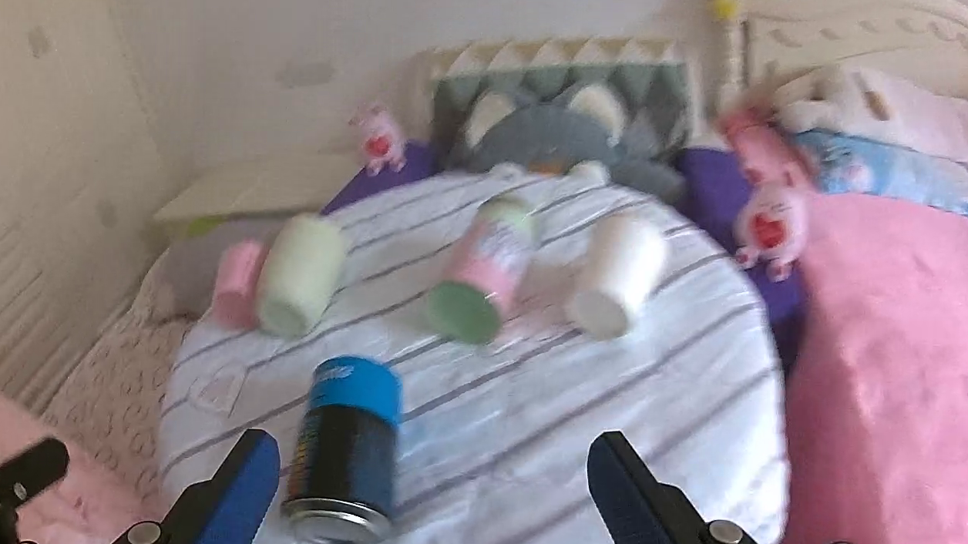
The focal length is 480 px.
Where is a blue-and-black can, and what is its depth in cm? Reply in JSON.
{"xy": [348, 449], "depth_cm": 25.6}
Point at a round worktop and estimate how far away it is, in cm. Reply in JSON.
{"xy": [633, 403], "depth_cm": 30.3}
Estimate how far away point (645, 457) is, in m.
0.268
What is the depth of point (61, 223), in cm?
148.2
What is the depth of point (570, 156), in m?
0.967
